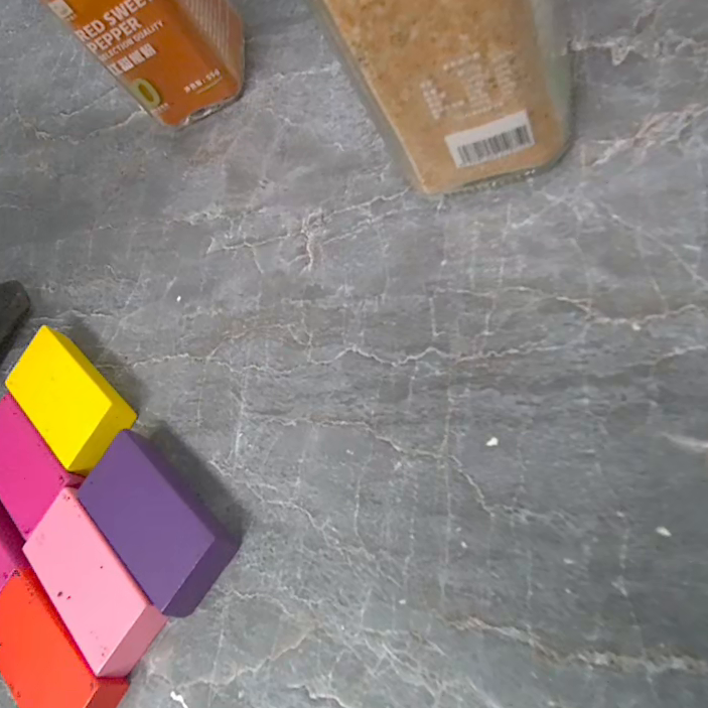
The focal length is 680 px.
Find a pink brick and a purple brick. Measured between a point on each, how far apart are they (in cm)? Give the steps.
Pink brick: pixel (109, 615), depth ≈ 22.2 cm
Purple brick: pixel (169, 540), depth ≈ 21.8 cm
Gap in the image plane ≈ 3.1 cm
Depth gap = 22.2 − 21.8 = 0.4 cm
Distance = √(gap in the image plane² + depth gap²) = √(3.1² + 0.4²) = 3.1 cm
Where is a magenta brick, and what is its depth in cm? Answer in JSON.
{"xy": [15, 456], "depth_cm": 26.9}
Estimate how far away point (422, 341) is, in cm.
21.1
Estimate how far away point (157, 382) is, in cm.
26.2
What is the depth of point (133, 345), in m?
0.27
